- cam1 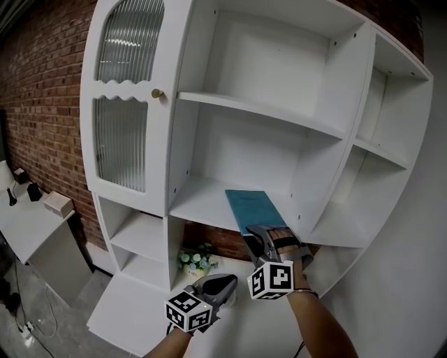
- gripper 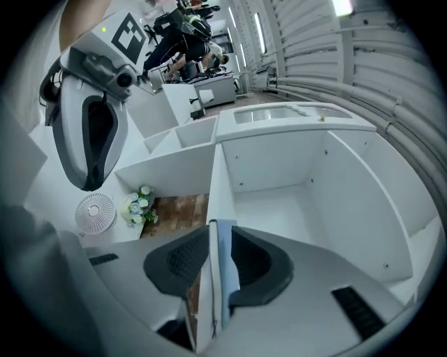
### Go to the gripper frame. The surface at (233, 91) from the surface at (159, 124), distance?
approximately 171.2 cm

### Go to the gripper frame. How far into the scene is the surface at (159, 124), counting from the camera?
approximately 105.9 cm

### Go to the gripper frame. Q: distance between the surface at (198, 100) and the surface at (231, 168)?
approximately 168.7 cm

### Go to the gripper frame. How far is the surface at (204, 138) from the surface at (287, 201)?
approximately 47.9 cm

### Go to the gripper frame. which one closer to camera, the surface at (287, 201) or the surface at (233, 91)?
the surface at (287, 201)

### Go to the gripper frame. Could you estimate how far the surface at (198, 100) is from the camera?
approximately 145.6 cm

